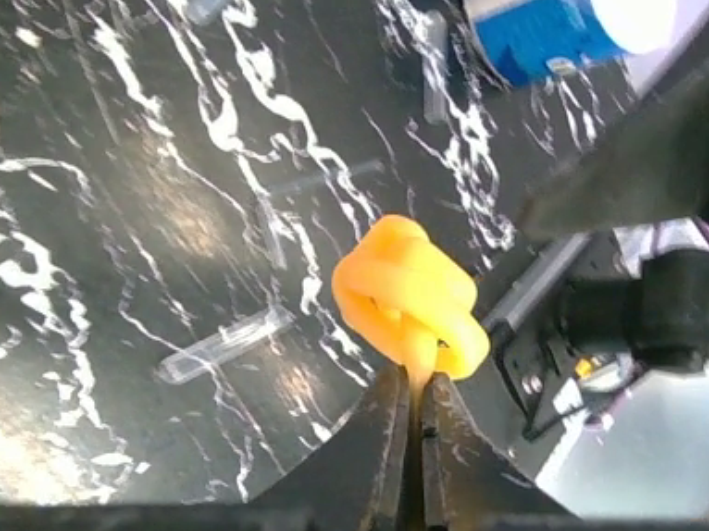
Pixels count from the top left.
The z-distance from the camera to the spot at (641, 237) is 26.6 inches.
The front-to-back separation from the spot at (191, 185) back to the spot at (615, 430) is 9.6 inches.
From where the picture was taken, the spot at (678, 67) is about 7.3 inches away.
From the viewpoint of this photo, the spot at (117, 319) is 13.9 inches away.
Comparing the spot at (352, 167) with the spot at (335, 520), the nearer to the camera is the spot at (335, 520).
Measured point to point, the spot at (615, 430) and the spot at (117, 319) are 18.1 inches apart.
